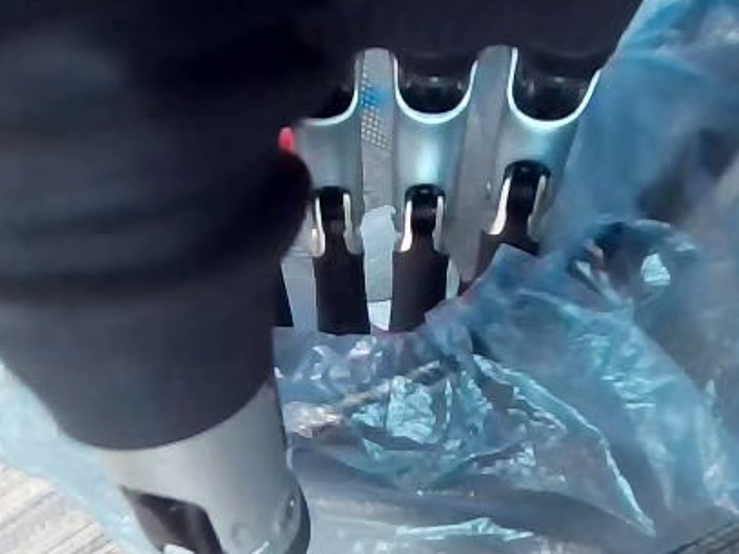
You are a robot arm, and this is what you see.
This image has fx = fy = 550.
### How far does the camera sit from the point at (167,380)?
The point at (167,380) appears at a camera distance of 6.1 cm.

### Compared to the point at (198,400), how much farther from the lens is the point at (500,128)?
The front-to-back separation from the point at (198,400) back to the point at (500,128) is 4.2 cm.

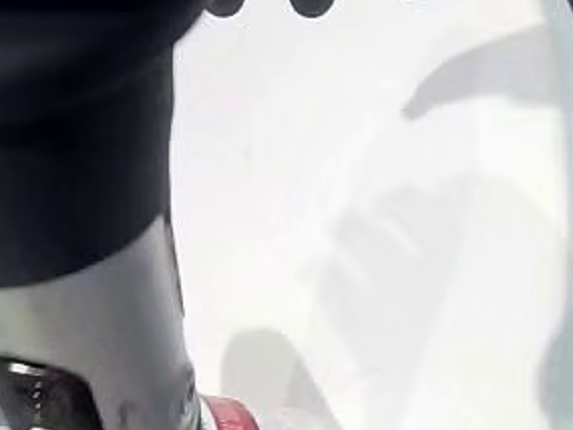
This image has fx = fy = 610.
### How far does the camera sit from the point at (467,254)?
The point at (467,254) appears at a camera distance of 17.9 cm.

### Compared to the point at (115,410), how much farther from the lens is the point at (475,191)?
The front-to-back separation from the point at (115,410) back to the point at (475,191) is 10.7 cm.

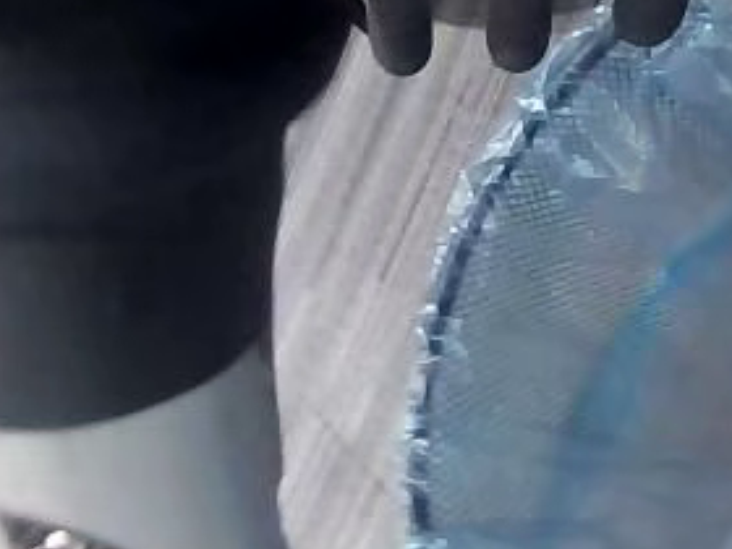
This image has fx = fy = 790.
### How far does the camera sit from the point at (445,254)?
The point at (445,254) appears at a camera distance of 24.3 cm.

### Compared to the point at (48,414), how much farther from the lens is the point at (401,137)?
The front-to-back separation from the point at (48,414) back to the point at (401,137) is 78.2 cm.

